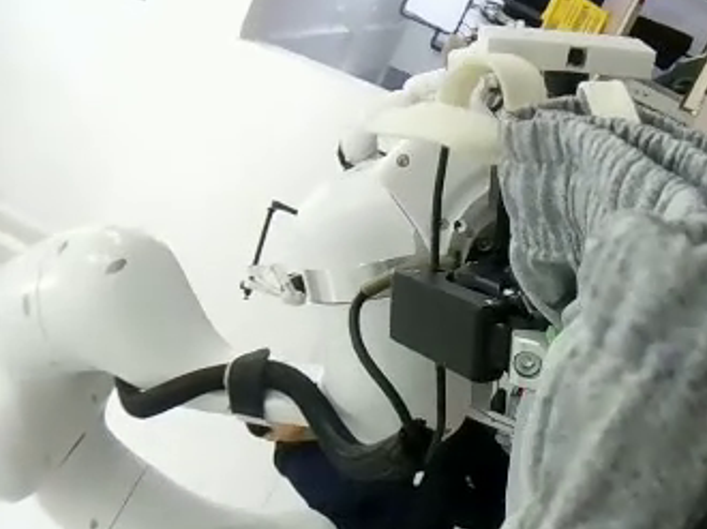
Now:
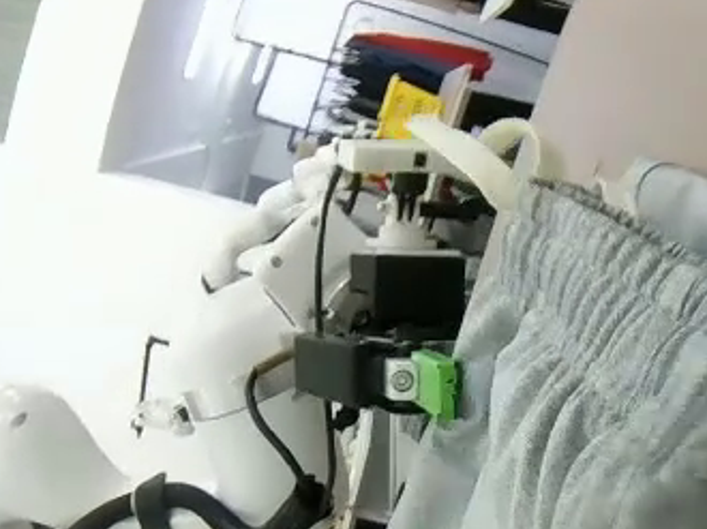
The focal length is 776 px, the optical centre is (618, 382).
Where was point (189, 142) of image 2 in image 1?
[334, 23]
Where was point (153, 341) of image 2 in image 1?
[276, 207]
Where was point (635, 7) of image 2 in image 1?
out of view
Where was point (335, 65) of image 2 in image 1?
out of view
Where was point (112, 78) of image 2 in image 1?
out of view
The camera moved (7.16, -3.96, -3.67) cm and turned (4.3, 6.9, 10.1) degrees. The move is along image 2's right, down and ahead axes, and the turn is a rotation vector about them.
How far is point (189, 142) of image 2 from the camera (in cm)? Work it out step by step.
Same point in image 1: (334, 23)
Lens distortion: too large to triangulate
Estimated depth ~ 471.1 cm
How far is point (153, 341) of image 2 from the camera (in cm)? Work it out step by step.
Same point in image 1: (276, 207)
Lens distortion: too large to triangulate
Estimated depth ~ 231.7 cm
